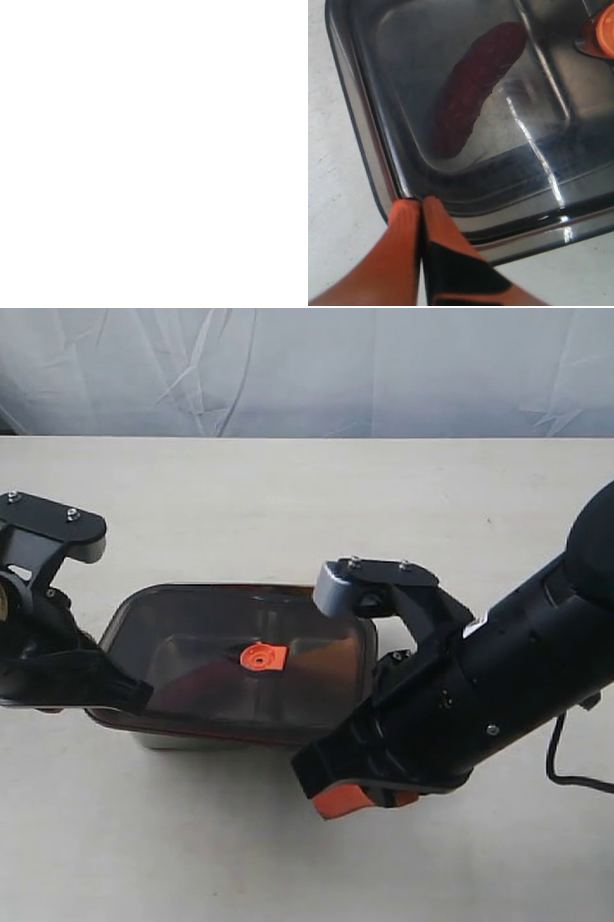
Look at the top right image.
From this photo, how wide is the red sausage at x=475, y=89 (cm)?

2.8 cm

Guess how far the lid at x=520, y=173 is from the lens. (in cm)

20.4 cm

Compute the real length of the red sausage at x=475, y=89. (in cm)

9.5 cm

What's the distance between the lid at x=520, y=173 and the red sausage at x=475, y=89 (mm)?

62 mm

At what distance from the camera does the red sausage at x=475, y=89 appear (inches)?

7.6 in

